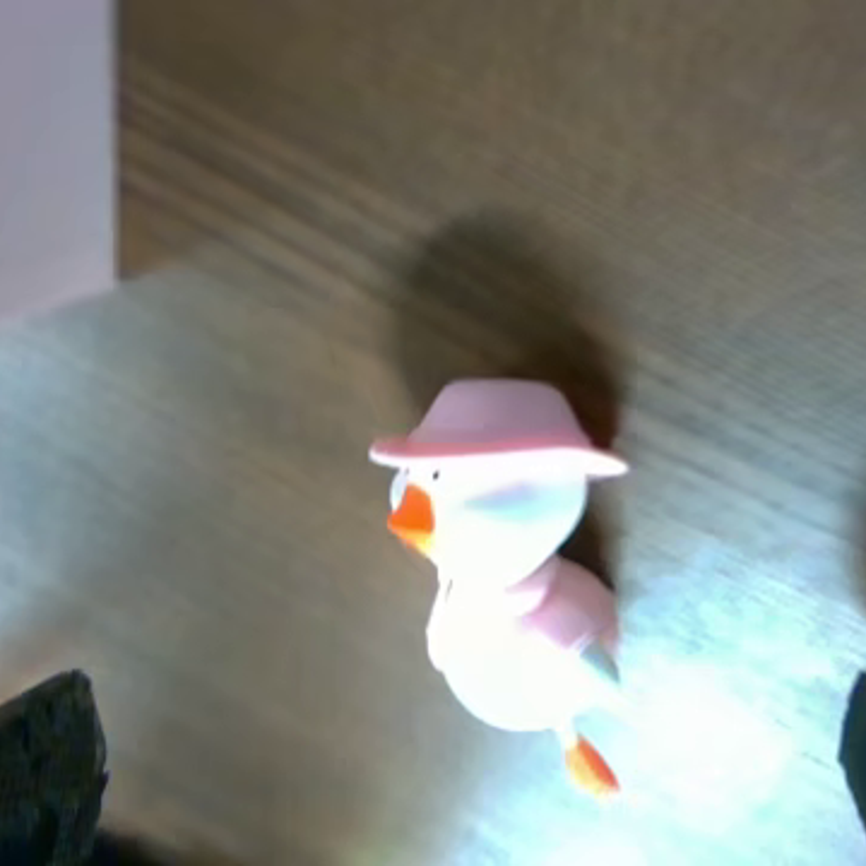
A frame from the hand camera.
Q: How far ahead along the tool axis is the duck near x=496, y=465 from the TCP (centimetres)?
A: Something like 9.7 centimetres.
